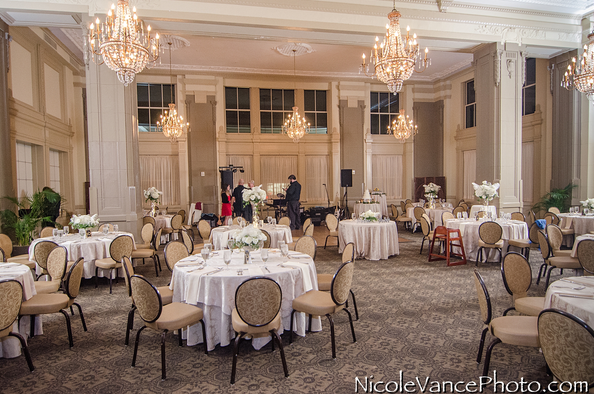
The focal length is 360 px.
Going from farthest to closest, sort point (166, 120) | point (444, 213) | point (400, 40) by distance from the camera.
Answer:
1. point (166, 120)
2. point (444, 213)
3. point (400, 40)

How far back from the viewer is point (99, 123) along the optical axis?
303 inches

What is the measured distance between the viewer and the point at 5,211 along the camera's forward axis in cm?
736

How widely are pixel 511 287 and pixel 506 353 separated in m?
0.65

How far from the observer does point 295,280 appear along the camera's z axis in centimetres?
384

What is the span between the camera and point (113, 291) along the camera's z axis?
18.9 ft

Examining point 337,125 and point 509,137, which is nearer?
point 509,137

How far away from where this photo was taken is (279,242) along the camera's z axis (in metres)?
7.07

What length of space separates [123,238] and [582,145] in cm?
1190

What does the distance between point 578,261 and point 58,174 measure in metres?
13.0

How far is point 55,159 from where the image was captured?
11.1 metres

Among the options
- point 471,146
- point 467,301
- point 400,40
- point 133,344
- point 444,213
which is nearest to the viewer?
point 133,344

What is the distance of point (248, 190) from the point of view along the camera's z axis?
6.50 metres

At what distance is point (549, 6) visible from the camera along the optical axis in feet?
31.2

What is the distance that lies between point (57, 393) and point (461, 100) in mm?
16028

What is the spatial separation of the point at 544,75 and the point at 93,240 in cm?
1319

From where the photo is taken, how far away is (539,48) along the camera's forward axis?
34.0 ft

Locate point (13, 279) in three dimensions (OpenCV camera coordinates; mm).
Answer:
(-2654, 773, 3344)

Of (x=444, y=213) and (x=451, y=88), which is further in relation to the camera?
(x=451, y=88)

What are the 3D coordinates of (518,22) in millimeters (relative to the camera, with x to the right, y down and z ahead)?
(5878, -4622, 9754)

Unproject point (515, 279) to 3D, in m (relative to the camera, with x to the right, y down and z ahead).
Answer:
(2.23, 0.85, 3.75)

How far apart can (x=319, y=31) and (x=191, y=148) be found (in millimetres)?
7359

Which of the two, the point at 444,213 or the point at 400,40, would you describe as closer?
the point at 400,40
